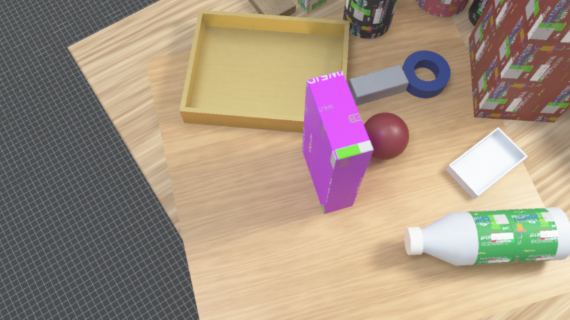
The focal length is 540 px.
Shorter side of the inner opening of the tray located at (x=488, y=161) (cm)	4.6
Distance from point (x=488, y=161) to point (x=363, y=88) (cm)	17.7
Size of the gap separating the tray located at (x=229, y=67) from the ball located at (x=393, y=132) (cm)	2.3
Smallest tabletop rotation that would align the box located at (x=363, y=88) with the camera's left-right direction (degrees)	18
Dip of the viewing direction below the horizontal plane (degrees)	67
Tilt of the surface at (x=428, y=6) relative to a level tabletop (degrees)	90
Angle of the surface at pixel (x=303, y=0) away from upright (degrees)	0
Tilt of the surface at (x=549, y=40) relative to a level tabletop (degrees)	90
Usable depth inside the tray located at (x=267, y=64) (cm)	2.6
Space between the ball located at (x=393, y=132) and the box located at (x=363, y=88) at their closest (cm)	3.4
